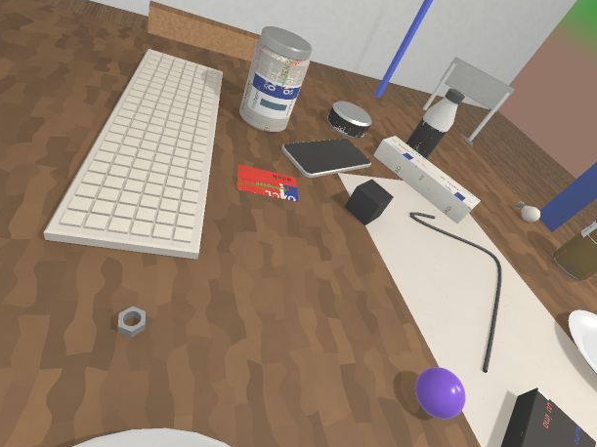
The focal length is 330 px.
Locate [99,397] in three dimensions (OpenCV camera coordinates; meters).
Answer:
(-0.139, 0.121, 0.233)

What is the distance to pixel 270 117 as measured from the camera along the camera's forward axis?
531mm

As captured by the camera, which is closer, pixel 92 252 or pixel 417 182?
pixel 92 252

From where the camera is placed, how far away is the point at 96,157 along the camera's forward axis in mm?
362

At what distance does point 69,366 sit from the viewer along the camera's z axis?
0.785ft

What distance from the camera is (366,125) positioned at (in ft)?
2.11

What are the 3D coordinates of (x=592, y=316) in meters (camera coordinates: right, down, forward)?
(0.436, 0.138, 0.490)

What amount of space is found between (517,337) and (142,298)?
0.45 meters

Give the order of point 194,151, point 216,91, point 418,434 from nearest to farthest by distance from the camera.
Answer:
1. point 418,434
2. point 194,151
3. point 216,91

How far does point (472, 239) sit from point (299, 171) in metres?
0.31

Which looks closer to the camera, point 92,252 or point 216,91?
point 92,252

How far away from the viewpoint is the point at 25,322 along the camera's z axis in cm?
24.9

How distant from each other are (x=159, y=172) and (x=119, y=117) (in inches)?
4.31

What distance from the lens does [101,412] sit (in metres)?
0.23

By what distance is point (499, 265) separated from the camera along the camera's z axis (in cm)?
51.6

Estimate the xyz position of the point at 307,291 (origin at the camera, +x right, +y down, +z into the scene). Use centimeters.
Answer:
(1.0, 7.3, 35.9)

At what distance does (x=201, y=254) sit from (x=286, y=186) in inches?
6.83

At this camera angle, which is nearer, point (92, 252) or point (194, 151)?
point (92, 252)

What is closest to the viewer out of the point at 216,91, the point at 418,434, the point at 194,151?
the point at 418,434

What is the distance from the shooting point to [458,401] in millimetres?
285

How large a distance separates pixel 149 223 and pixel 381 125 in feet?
1.92

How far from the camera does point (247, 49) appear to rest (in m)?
1.71

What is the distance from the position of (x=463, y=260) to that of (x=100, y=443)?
48.2cm
